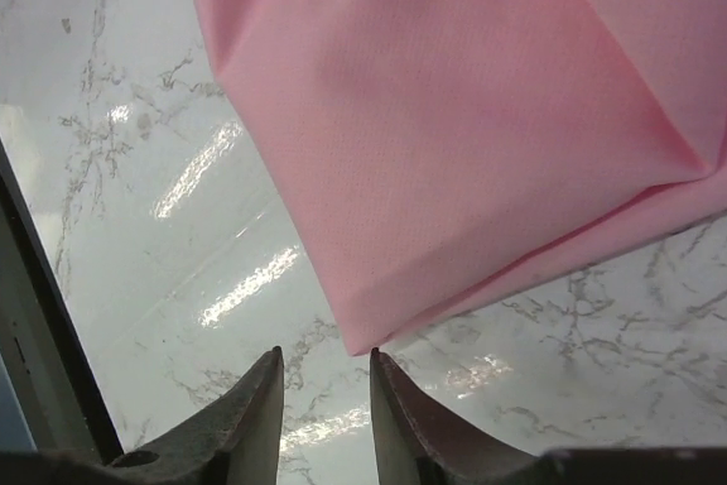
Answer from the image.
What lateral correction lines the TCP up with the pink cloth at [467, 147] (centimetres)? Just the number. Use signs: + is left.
-4.0

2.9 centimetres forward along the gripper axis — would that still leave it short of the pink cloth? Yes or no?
yes

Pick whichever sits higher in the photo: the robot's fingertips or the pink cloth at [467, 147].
the pink cloth at [467, 147]

